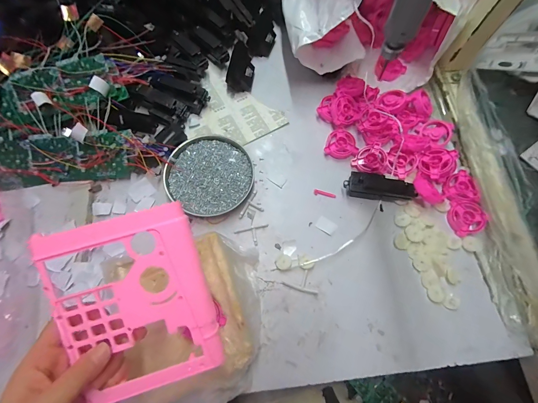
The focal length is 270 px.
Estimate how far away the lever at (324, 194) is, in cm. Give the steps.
Edge pixels: (313, 191), (336, 197)
Physical size ~ 3.7 cm
Size in pixels = sqrt((336 - 313)**2 + (197 - 191)**2) = 24 px
Depth = focal length * physical size / size in pixels = 270 * 3.7 / 24 = 41.6 cm
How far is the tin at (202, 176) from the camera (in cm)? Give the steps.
Edge pixels: (162, 176), (254, 176)
Physical size ~ 14.6 cm
Size in pixels = 254 - 162 = 92 px
Depth = focal length * physical size / size in pixels = 270 * 14.6 / 92 = 42.8 cm
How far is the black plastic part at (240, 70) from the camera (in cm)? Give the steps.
Edge pixels: (242, 41), (232, 94)
Physical size ~ 9.8 cm
Size in pixels = sqrt((242 - 232)**2 + (94 - 41)**2) = 54 px
Depth = focal length * physical size / size in pixels = 270 * 9.8 / 54 = 49.0 cm
